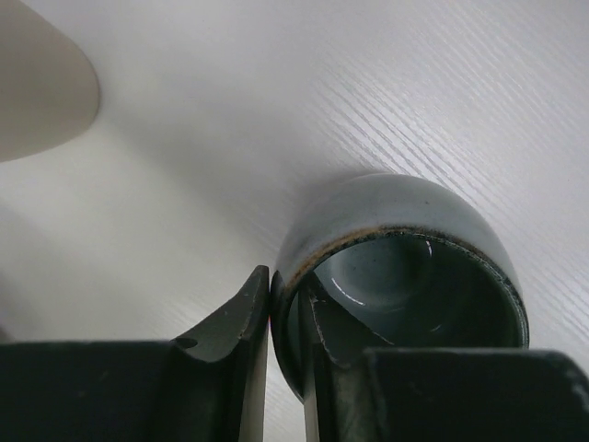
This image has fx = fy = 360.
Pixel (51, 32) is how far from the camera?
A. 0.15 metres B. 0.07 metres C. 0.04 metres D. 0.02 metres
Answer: A. 0.15 metres
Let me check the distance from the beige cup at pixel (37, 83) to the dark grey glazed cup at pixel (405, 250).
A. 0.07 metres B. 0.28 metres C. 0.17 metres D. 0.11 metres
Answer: C. 0.17 metres
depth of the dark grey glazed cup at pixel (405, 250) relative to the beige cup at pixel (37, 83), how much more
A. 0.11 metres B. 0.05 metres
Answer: B. 0.05 metres
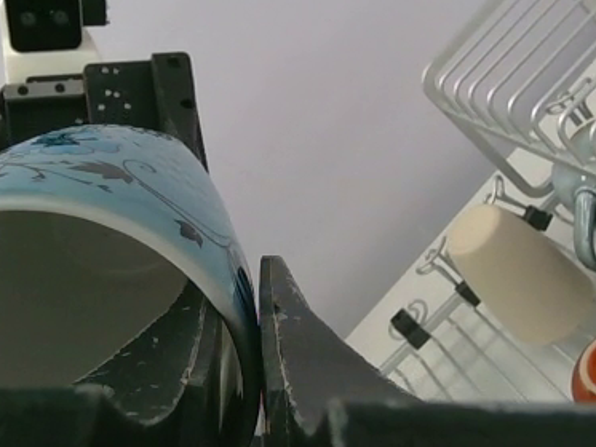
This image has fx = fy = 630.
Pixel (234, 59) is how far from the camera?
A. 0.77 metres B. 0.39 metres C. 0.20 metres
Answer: A. 0.77 metres
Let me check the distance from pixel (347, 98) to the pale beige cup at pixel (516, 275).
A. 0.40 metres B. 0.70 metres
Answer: A. 0.40 metres
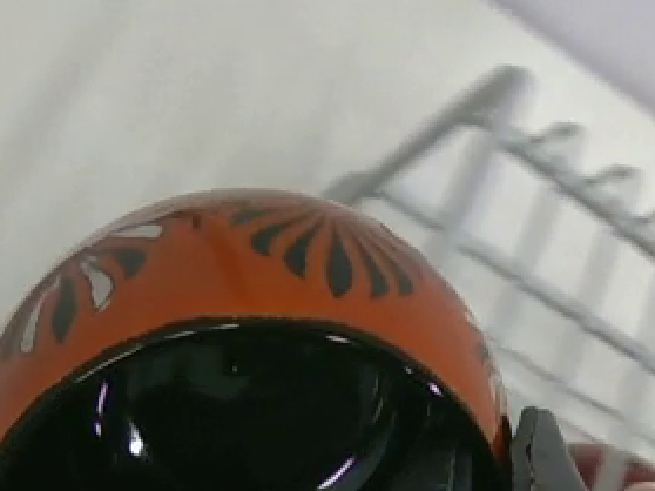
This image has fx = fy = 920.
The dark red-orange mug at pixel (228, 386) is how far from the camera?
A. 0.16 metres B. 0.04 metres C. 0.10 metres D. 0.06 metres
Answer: A. 0.16 metres
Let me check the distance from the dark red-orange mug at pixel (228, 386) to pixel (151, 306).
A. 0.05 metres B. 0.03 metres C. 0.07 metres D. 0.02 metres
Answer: A. 0.05 metres
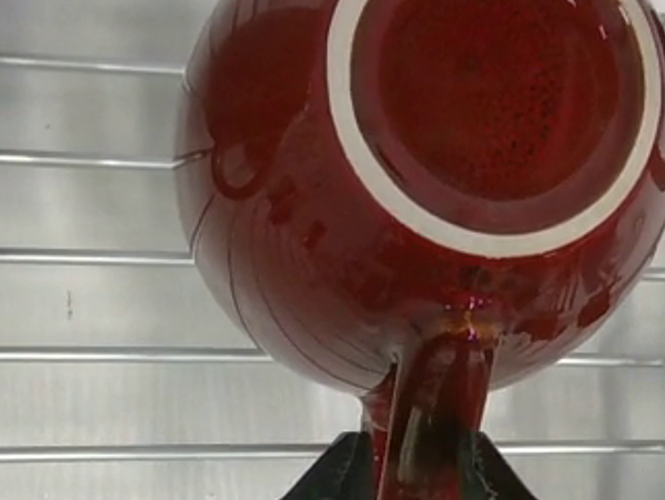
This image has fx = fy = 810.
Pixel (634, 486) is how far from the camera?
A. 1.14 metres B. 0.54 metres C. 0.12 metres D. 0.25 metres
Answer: D. 0.25 metres
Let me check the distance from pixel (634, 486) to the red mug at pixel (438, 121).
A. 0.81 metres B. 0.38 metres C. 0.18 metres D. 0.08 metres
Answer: C. 0.18 metres
